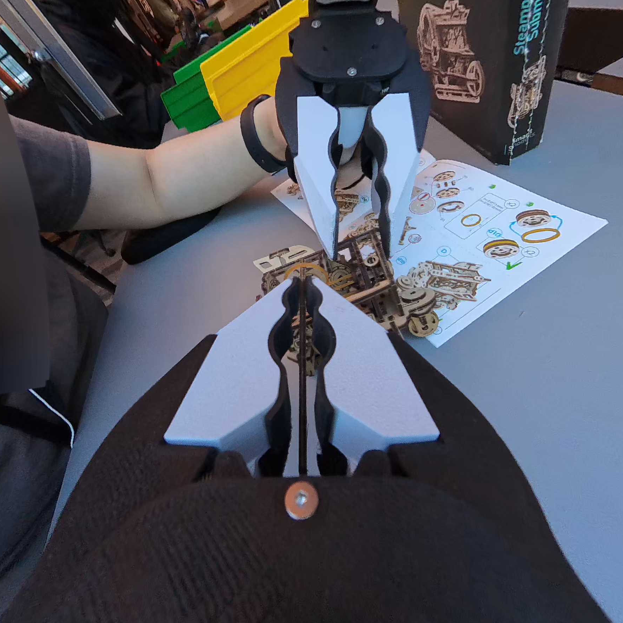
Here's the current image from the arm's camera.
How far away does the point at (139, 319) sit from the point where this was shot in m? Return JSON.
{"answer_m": 0.343}
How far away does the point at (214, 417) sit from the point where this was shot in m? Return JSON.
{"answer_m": 0.069}
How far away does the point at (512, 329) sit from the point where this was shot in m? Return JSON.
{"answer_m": 0.179}
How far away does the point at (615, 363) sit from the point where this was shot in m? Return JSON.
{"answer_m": 0.152}
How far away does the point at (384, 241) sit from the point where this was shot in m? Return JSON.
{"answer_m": 0.169}
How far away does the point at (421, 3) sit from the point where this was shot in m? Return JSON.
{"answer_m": 0.251}
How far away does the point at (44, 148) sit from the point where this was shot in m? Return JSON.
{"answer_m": 0.298}
